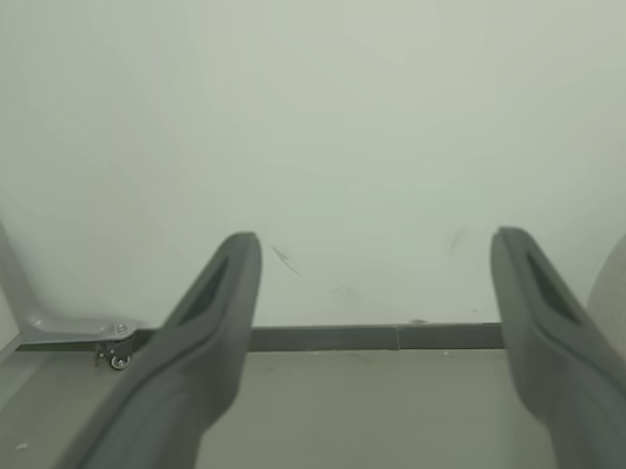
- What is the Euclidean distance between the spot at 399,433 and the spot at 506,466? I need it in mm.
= 149
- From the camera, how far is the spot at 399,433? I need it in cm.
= 79.8
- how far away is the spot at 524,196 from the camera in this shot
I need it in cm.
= 78.5
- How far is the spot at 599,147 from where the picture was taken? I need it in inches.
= 28.6
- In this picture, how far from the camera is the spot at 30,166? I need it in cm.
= 95.7
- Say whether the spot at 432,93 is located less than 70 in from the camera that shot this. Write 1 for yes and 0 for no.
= 1
